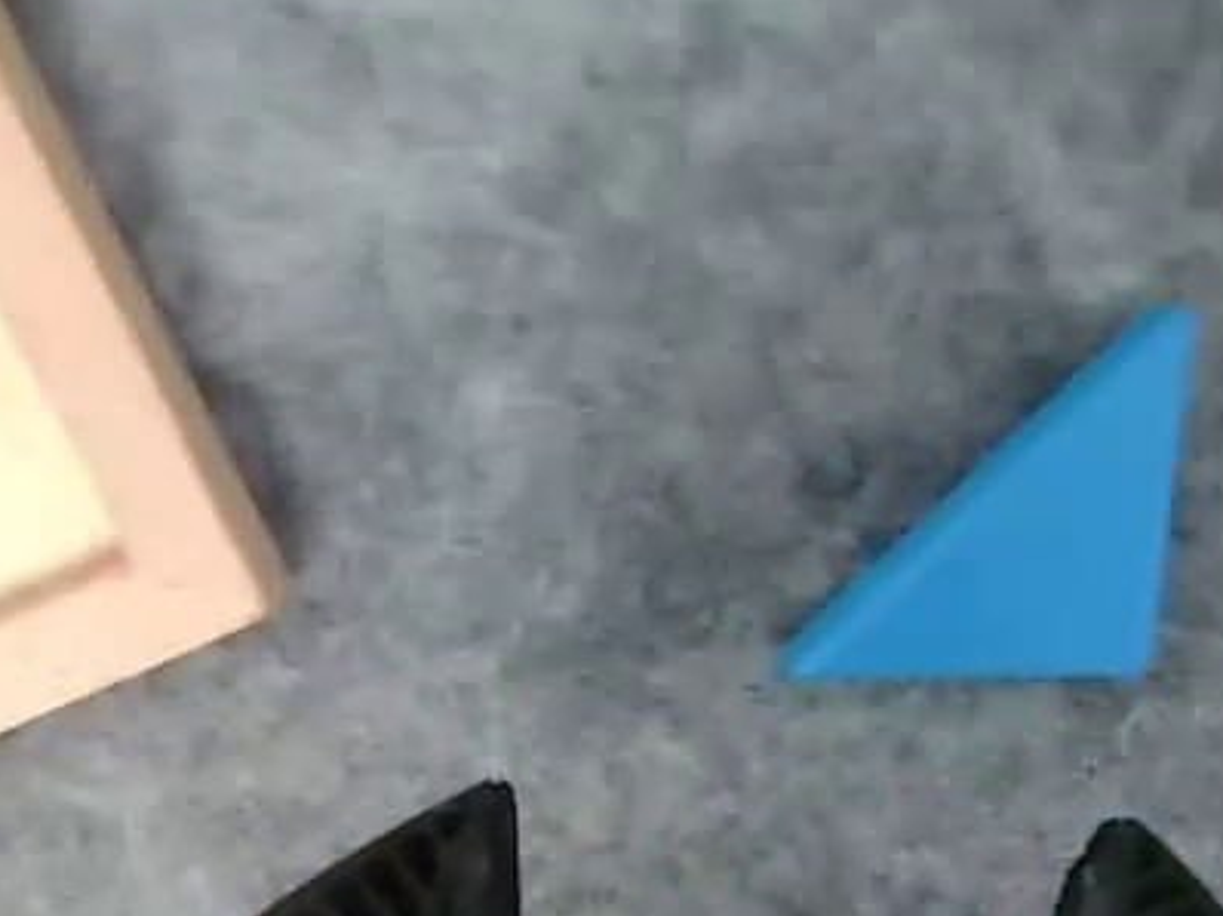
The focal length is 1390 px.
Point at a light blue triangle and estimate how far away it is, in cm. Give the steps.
Location: (1027, 579)
Endpoints: (971, 475), (1146, 664)
Size in pixels = √((1146 − 971)² + (664 − 475)²) = 258 px
Real size ≈ 2.5 cm
Distance from the camera = focal length × real size / size in pixels = 1390 × 2.5 / 258 = 13.5 cm
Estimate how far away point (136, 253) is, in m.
0.132
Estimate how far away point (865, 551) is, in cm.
14.0
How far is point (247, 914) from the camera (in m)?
0.152
